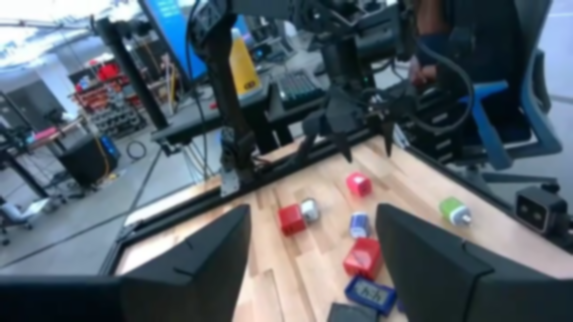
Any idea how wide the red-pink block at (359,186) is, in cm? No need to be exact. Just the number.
5

